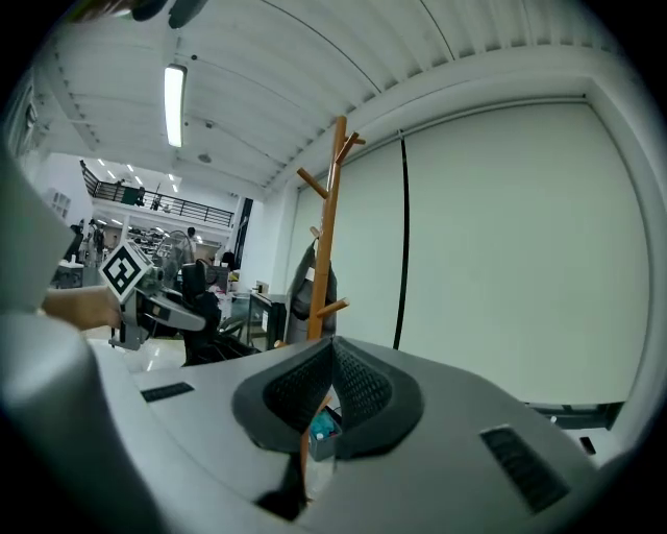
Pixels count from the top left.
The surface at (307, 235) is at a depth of 194.5 cm.
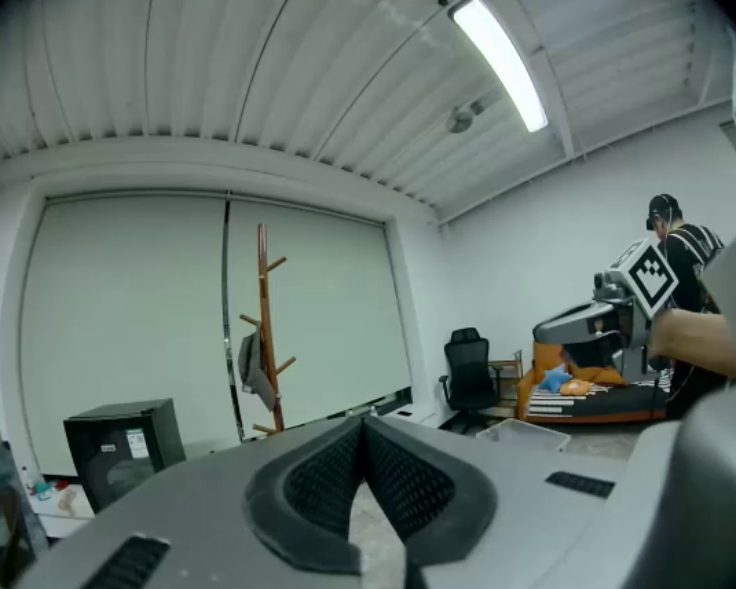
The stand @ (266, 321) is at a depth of 65.7 cm.
